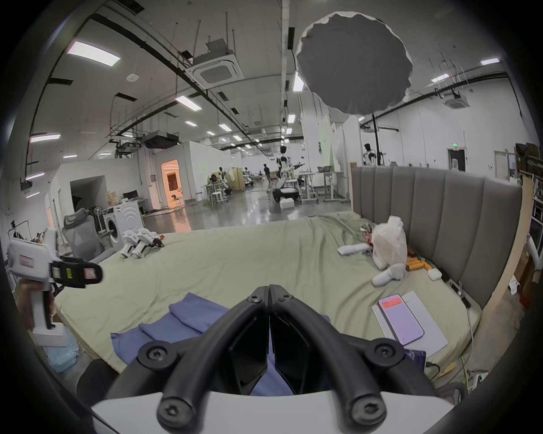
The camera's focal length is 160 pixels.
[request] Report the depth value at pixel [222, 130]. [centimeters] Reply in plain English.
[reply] In camera coordinates, pixel [222, 130] has a depth of 692.4 centimeters.
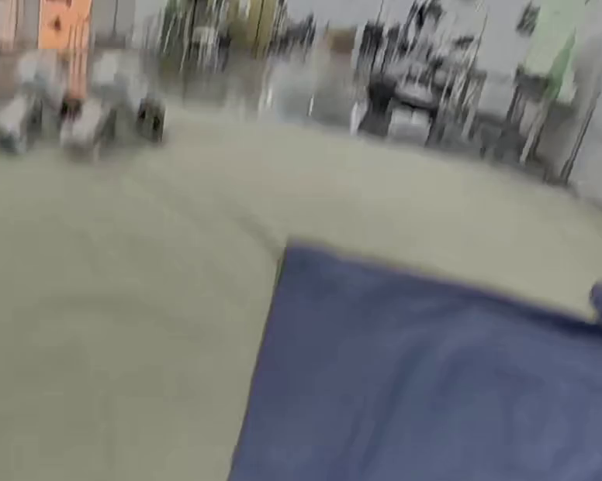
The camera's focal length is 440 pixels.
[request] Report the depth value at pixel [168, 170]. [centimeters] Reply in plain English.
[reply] In camera coordinates, pixel [168, 170] has a depth of 69.2 centimeters.
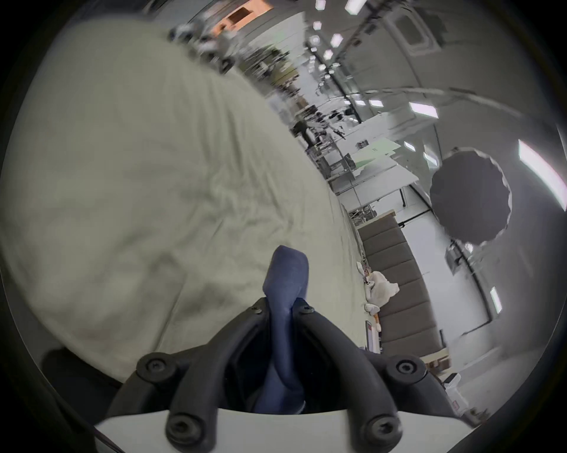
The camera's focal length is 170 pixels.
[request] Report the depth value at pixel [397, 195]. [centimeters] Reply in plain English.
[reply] In camera coordinates, pixel [397, 195] has a depth of 767.6 centimeters.
